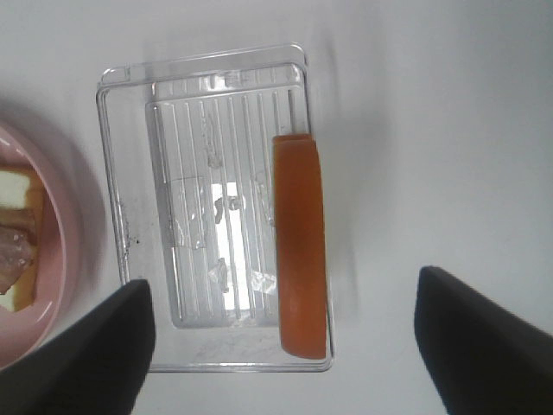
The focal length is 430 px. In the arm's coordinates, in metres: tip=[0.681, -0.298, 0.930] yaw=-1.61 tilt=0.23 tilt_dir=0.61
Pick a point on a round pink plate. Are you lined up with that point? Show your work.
Round pink plate: pixel (23, 328)
Where the gripper would land: (291, 247)
Offset right in the picture ~ -0.221 m
Offset up in the picture ~ -0.120 m
Picture right, in the arm's axes = (cos(yaw), sin(yaw)) = (cos(-1.61), sin(-1.61)) = (-0.039, -0.999)
Picture up, in the arm's axes = (-sin(yaw), cos(yaw)) = (0.999, -0.039)
Move = offset right * picture right + offset up * picture up = -0.221 * (-0.039, -0.999) + (-0.120) * (0.999, -0.039) = (-0.111, 0.225) m
Goal = tip + move = (0.681, -0.298) + (-0.111, 0.225) = (0.570, -0.073) m
Length of the move = sqrt((-0.111)**2 + 0.225**2) = 0.251 m
Lined up (within 0.02 m)? 0.251 >= 0.02, so no
